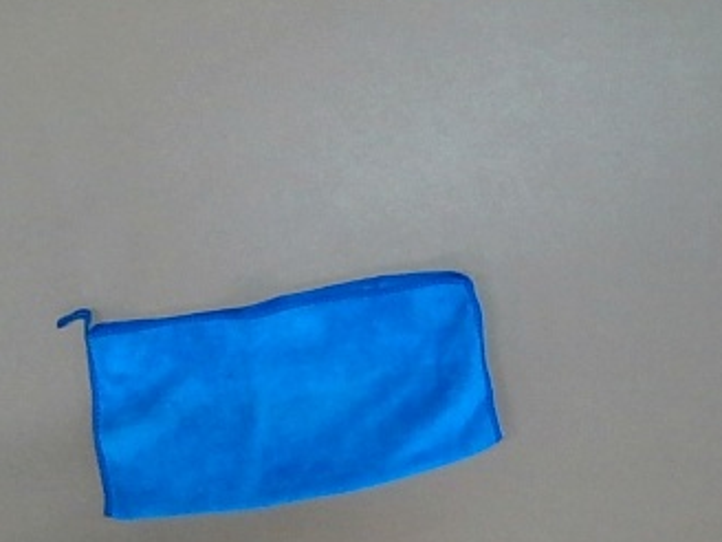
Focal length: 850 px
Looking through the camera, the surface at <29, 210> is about six hundred fourteen millimetres away.
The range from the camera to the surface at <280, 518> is six hundred twenty-two millimetres.
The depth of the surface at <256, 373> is six hundred nineteen millimetres.
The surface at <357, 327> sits six hundred eighteen millimetres from the camera.
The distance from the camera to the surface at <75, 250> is six hundred sixteen millimetres.
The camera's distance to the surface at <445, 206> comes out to six hundred twenty-one millimetres.
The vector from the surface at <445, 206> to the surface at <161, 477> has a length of two hundred eighty-eight millimetres.
